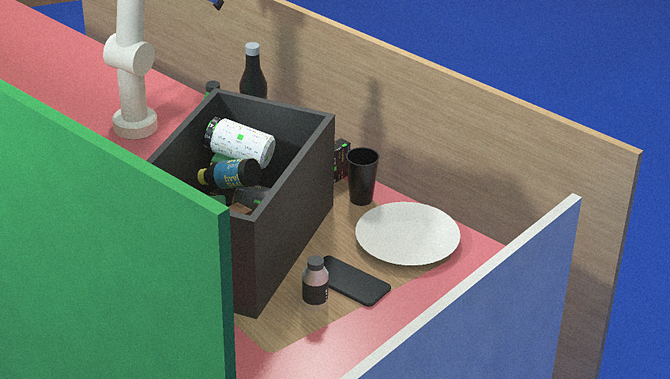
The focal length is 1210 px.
The estimated depth of the jar at pixel (239, 141) from the camera is 232 cm.
Depth comparison of the spot at (434, 166) and the plate at pixel (408, 233): the farther is the spot at (434, 166).
From the viewpoint of this photo, the phone at pixel (355, 282) is 226 cm away.
The spot at (660, 131) and the cup at pixel (362, 174) differ in depth, and the closer of them is the cup at pixel (362, 174).
As for the spot at (162, 134) and the spot at (449, 285), the farther away is the spot at (162, 134).
In this image, the depth of the spot at (449, 219) is roughly 241 cm.
The distance from the jar at pixel (239, 141) to the plate at pixel (408, 233) is 38 cm.
The 3D distance between the phone at pixel (355, 282) and the cup at pixel (362, 174) comes to 26 cm.
